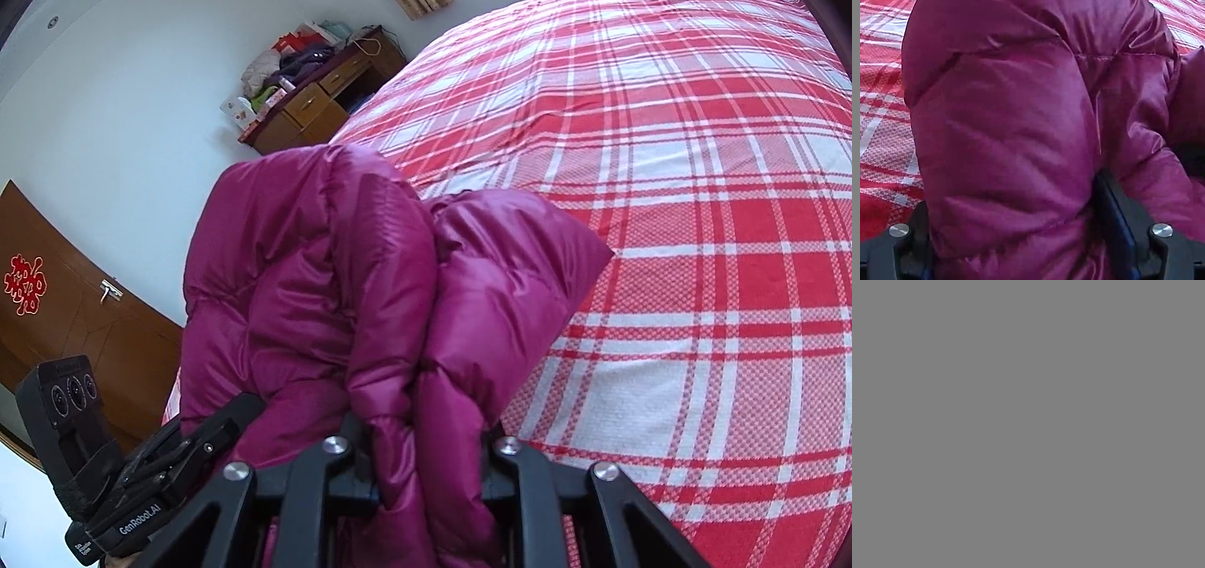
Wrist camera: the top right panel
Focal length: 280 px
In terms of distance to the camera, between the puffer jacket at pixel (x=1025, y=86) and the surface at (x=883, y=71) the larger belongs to the surface at (x=883, y=71).
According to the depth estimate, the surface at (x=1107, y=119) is 13.0 cm from the camera.
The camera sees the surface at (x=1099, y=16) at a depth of 12.3 cm.
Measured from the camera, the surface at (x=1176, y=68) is 15.6 cm away.
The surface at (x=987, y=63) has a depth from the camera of 10.1 cm.
